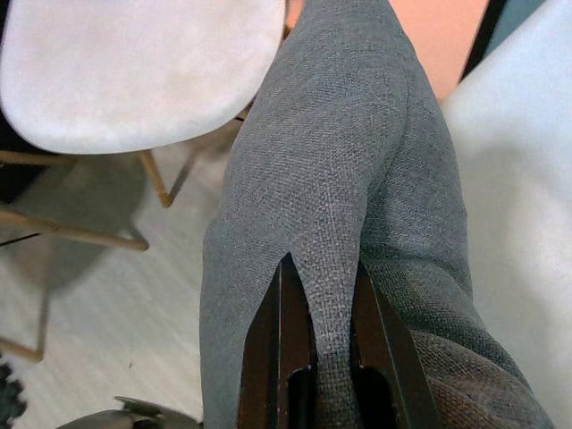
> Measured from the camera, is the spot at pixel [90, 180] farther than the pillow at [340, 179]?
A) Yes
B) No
A)
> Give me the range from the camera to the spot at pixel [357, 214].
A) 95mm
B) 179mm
A)
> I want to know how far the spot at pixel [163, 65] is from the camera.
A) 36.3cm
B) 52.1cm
B)
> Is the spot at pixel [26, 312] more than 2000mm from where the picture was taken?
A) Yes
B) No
B)
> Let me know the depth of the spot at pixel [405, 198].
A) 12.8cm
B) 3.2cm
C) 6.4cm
A)
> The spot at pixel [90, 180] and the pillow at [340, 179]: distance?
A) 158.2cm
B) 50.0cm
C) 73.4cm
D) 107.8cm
D)
